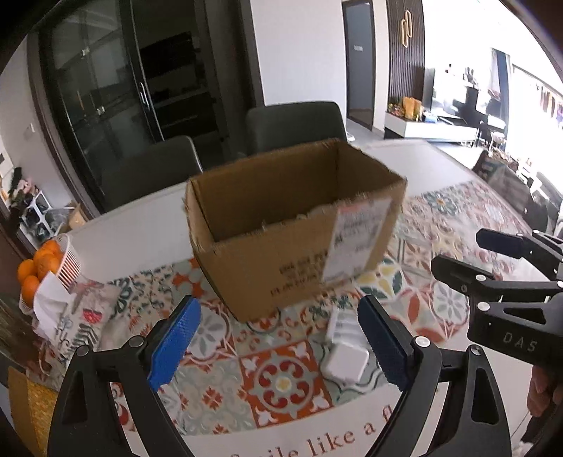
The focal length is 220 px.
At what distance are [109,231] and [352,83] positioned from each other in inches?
153.30

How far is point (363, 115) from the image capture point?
10.010 ft

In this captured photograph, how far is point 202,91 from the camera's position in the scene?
7.825 ft

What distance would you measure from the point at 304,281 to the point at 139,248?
1.219ft

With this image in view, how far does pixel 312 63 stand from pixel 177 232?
1.349m

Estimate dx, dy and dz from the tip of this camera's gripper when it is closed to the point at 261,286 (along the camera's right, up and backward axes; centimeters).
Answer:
(-1.8, -1.6, -9.7)

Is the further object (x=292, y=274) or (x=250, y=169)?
(x=250, y=169)

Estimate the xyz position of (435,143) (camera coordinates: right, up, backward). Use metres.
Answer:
(2.158, 1.327, -2.199)

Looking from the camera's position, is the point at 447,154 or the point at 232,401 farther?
the point at 447,154

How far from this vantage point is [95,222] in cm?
51.0

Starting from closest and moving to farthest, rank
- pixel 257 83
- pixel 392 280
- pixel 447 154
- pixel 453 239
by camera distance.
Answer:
pixel 392 280
pixel 453 239
pixel 447 154
pixel 257 83

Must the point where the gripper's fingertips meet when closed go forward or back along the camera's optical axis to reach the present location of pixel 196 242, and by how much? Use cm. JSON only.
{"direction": "forward", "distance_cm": 5.6}

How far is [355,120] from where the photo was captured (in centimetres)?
300.0

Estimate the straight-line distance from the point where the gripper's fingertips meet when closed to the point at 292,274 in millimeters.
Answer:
103

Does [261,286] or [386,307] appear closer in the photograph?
[261,286]

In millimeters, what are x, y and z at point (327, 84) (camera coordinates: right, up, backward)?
(332, 1055, -1174)

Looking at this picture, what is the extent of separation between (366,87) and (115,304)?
415.1 cm

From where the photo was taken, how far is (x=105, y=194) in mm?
554

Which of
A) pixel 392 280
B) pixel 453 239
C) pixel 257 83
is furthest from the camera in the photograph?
pixel 257 83

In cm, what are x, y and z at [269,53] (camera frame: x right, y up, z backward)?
(-5.8, 111.3, -93.8)

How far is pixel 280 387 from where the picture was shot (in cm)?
21.6

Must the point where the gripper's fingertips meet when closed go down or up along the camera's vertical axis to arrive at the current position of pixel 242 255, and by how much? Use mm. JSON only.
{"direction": "up", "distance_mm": 21}

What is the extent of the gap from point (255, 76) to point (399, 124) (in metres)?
1.879

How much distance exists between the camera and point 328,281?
0.276 m

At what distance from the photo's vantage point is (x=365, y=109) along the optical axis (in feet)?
10.388

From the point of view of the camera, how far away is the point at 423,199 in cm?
42.3

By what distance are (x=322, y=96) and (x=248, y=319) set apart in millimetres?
1496
